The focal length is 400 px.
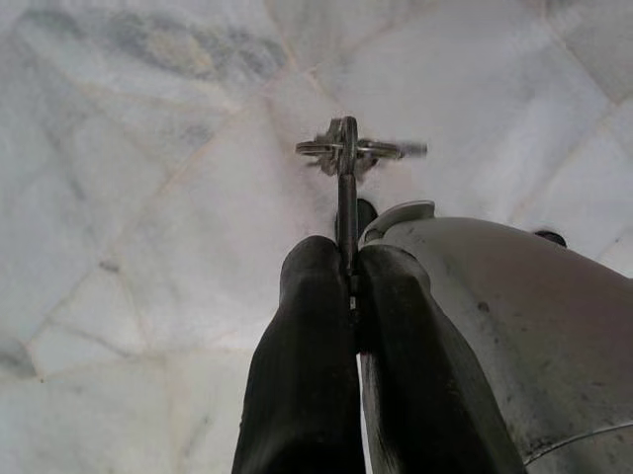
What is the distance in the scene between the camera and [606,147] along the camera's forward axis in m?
0.598

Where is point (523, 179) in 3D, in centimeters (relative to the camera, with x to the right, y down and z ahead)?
(31.1, -8.8, 60.3)

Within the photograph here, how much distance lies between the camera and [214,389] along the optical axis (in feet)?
2.152

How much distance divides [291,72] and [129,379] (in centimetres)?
55.7

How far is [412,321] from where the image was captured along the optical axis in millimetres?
66

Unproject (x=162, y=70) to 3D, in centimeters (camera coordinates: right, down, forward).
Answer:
(-23.2, -24.8, 58.9)

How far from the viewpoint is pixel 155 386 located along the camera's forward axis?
0.659m

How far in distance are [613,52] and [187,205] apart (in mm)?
677

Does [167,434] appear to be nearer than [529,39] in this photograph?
No

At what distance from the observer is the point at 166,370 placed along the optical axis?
25.77 inches

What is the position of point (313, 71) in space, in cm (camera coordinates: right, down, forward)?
(-0.9, -24.3, 58.2)

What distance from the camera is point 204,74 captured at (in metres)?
0.587

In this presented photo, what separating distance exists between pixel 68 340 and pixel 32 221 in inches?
7.93

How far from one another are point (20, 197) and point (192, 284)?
0.305 metres

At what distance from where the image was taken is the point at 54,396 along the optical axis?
0.668 metres

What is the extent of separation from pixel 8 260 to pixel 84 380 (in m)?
0.232

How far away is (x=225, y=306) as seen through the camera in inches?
25.10

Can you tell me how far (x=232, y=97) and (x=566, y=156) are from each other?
0.510 m

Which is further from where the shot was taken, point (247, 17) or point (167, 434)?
point (167, 434)

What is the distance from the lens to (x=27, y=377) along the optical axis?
26.18 inches
